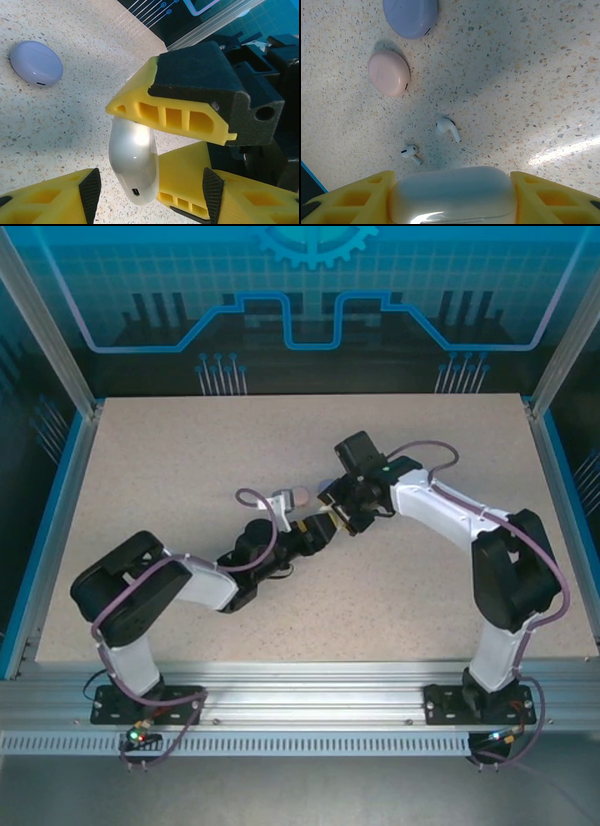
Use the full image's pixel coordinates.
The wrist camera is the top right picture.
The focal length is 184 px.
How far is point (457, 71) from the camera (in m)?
0.168
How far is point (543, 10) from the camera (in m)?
0.119
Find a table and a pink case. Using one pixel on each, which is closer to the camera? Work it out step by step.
Table: pixel (534, 70), depth ≈ 13.7 cm
Pink case: pixel (389, 71), depth ≈ 18.2 cm
Compare the depths: 13.7 < 18.2
Closer to the camera: table
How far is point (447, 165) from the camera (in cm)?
23.0
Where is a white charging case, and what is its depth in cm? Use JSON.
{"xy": [453, 198], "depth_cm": 7.5}
